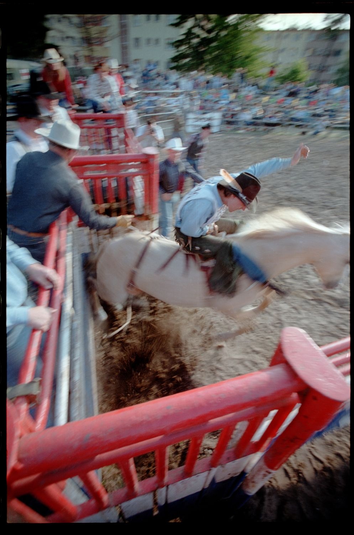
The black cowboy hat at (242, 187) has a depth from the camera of 2.148 m.
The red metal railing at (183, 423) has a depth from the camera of 1.270 m.
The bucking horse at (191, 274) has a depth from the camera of 2.627 m.
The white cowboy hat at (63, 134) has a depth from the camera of 2.090 m.
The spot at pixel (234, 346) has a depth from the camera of 2.763 m.
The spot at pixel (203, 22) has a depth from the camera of 1.766 m.
